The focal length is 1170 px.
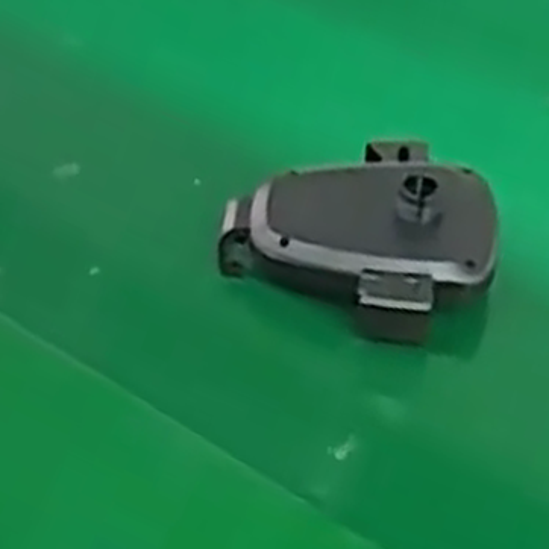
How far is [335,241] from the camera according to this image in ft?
1.625

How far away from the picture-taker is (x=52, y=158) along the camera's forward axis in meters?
0.565

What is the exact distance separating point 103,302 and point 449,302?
0.147 meters

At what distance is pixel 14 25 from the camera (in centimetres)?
64.4

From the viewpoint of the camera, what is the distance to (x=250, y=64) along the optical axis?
60.6 cm

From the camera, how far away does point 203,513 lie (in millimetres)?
410

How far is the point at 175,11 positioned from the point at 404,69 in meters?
0.132

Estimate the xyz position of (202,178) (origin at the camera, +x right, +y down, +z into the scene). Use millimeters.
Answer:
(-35, -46, 556)

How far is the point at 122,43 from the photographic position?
620 millimetres

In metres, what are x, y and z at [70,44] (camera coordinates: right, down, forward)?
(-0.111, -0.125, 0.626)

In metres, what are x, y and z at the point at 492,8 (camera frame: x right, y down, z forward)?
(0.118, -0.145, 0.634)

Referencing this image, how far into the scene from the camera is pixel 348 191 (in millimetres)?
507

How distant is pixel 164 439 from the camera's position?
43.5 centimetres

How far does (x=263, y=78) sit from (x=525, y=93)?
133 mm

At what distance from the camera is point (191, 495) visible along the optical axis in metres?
0.415

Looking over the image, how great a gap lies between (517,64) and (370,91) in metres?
0.080
